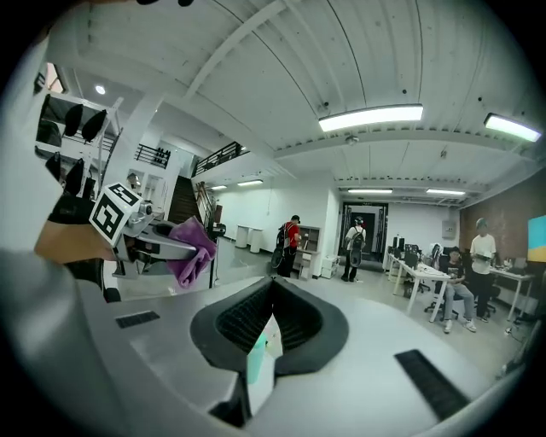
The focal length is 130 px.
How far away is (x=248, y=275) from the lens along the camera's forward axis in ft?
8.346

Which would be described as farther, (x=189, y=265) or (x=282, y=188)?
(x=282, y=188)

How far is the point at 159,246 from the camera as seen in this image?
6.65 inches

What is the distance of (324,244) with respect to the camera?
3.204 m

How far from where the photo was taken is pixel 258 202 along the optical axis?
4712 millimetres

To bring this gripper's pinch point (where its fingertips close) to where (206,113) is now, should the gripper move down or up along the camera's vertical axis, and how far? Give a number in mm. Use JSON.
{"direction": "up", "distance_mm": 1642}

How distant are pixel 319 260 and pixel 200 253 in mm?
3349

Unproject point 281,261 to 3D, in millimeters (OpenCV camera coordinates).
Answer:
(183, 1110, 2881)

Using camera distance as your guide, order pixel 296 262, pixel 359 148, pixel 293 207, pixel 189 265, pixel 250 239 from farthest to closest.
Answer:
pixel 250 239, pixel 293 207, pixel 296 262, pixel 359 148, pixel 189 265

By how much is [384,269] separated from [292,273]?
12.111 ft

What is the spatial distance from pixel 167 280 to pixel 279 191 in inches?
145.71

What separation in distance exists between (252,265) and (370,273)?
12.804 ft

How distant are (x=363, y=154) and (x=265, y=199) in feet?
10.593

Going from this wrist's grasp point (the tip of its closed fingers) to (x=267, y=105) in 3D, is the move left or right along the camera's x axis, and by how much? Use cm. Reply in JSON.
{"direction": "left", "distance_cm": 9.2}

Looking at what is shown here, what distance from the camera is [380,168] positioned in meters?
2.598

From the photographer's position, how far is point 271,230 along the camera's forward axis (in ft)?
13.551

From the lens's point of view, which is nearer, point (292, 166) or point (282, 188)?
point (292, 166)

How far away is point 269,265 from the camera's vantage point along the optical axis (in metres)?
3.057

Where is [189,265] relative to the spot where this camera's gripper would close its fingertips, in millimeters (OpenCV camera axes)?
(-132, 33, 76)

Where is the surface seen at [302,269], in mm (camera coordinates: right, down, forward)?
(676, 1327, 2903)

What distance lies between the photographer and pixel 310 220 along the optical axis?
133.97 inches

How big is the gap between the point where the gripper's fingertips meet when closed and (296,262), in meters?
3.464

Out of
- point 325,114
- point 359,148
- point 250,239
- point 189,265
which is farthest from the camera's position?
point 250,239

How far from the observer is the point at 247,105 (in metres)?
1.632

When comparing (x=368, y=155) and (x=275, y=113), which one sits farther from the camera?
(x=368, y=155)

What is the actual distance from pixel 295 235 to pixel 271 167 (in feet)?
7.111

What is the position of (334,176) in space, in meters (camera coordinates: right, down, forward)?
(1.852, -1.139, 3.652)
